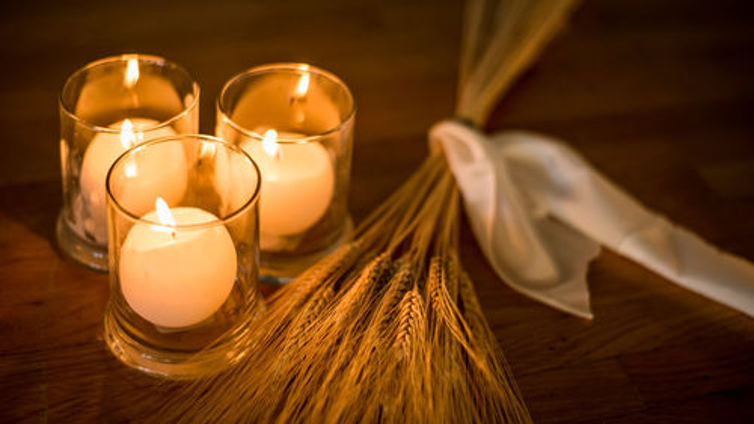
The longest side of the glass rim seen at x=183, y=139 is approximately 7.5 cm.
The camera is separated from the glass rim seen at x=183, y=139 by 58.7 cm.
The real width of the lit candle seen at x=177, y=266 is roughly 5.8 cm.
The white candle wax seen at x=106, y=159 has a width of 6.2 cm.
The real width of the glass votive holder seen at x=183, y=255 is roughly 7.4 cm.
The lit candle seen at x=177, y=266 and the glass rim seen at x=183, y=139 are 6.9 cm apart.
